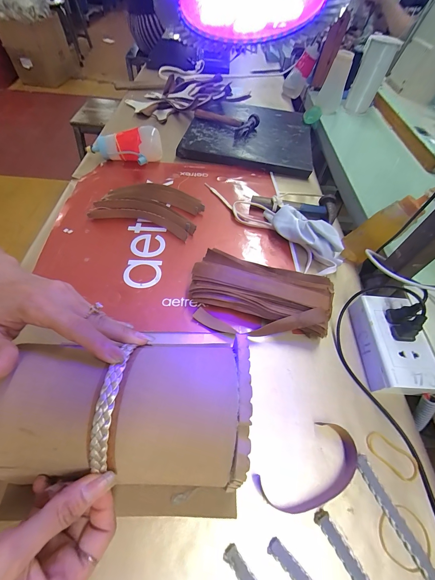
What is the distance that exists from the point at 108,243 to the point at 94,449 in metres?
0.323

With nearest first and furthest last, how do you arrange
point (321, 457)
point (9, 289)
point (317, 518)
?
point (9, 289), point (317, 518), point (321, 457)

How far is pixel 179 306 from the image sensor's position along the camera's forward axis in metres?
0.351

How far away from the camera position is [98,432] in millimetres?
170

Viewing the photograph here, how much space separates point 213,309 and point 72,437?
0.214 metres

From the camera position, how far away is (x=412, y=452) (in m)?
0.273

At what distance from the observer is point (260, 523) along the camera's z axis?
230 mm

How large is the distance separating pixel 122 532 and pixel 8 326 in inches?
7.96

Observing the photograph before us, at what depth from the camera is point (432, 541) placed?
0.230 meters

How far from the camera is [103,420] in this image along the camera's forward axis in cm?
17.1

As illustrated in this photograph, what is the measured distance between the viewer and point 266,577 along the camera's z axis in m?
0.208

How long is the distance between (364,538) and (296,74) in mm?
1051

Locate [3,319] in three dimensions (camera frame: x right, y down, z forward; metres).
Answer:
(-0.165, 0.023, 0.191)

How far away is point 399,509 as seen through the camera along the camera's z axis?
242 mm

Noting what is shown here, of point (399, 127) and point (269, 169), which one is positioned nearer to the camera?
point (269, 169)

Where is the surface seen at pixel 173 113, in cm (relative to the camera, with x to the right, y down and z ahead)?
(-12.3, -49.3, 69.5)

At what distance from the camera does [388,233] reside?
14.48 inches

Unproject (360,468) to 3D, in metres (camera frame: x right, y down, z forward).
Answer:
(0.148, 0.184, 0.257)

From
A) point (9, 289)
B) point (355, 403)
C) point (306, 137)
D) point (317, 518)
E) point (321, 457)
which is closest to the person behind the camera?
point (9, 289)

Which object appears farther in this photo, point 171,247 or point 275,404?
point 171,247

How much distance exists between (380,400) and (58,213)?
55.9 centimetres

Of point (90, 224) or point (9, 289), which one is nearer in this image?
point (9, 289)

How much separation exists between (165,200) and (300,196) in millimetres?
278
